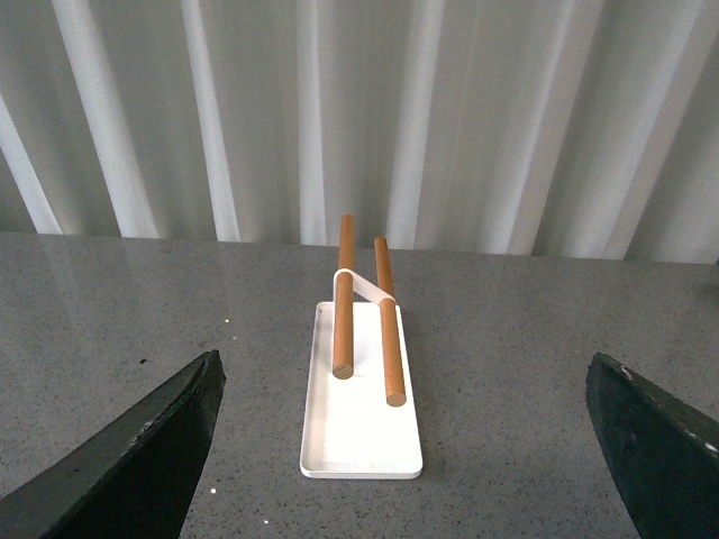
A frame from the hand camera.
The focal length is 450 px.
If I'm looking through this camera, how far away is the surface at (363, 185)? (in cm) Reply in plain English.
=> The surface at (363, 185) sits 69.5 cm from the camera.
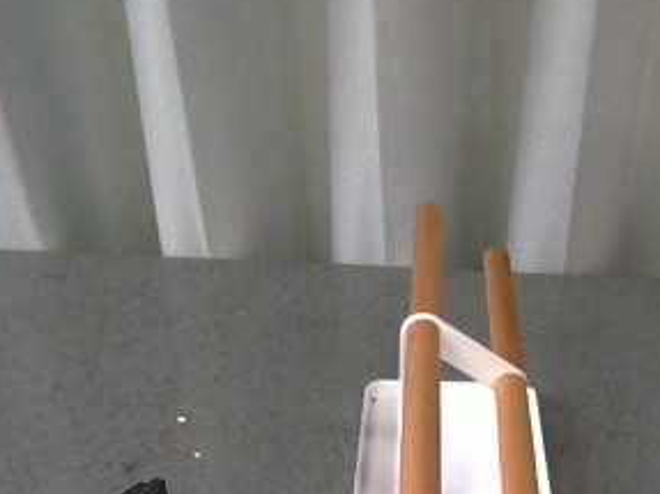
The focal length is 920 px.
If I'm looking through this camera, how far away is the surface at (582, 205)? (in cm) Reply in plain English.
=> The surface at (582, 205) sits 68.9 cm from the camera.
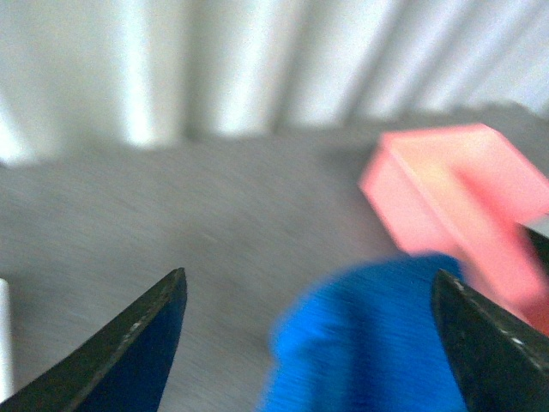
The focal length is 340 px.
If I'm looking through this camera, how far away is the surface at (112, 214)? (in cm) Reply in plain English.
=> The surface at (112, 214) sits 42.3 cm from the camera.
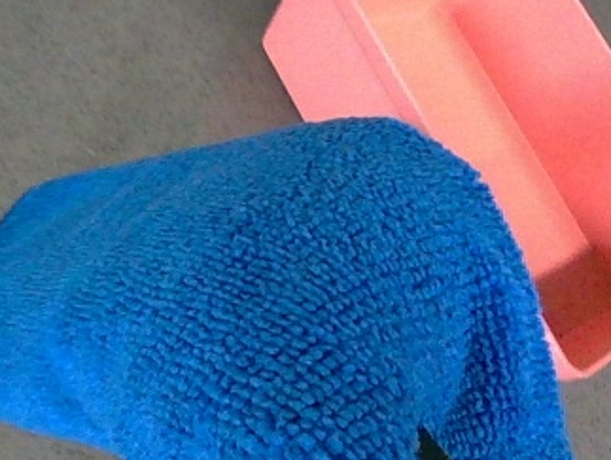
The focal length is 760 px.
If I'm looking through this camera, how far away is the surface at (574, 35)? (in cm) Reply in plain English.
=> The surface at (574, 35) sits 61.4 cm from the camera.
